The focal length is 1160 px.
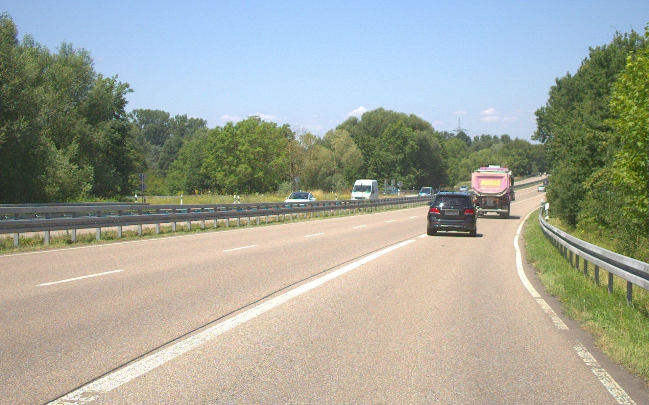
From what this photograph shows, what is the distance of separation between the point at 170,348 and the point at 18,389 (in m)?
2.50

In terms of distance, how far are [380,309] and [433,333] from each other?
8.16ft

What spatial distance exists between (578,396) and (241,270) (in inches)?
512

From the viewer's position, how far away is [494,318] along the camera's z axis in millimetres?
14405

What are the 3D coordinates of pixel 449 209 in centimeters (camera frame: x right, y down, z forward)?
(483, 40, 4406)

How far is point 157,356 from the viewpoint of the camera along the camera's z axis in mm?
10190

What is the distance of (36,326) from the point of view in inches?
478

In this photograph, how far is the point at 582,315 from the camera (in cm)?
1465

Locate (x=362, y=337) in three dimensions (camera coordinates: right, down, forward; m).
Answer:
(0.41, 1.43, 11.94)

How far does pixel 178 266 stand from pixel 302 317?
8359 mm

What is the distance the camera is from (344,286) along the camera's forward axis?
60.8 ft

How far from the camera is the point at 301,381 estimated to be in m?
9.12

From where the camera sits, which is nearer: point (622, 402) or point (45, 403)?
point (45, 403)

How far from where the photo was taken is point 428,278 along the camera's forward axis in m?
20.7

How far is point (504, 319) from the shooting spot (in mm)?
14332

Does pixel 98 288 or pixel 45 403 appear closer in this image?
pixel 45 403

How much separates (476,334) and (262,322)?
2.40m

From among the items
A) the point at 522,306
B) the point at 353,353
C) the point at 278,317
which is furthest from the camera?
the point at 522,306

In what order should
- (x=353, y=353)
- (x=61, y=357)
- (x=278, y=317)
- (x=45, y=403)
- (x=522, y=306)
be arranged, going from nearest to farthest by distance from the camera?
(x=45, y=403)
(x=61, y=357)
(x=353, y=353)
(x=278, y=317)
(x=522, y=306)

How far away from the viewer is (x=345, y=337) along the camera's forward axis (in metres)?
11.9

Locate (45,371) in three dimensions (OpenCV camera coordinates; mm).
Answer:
(-2229, 1384, 9322)

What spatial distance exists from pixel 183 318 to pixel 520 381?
491 cm

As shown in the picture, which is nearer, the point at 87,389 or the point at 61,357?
the point at 87,389
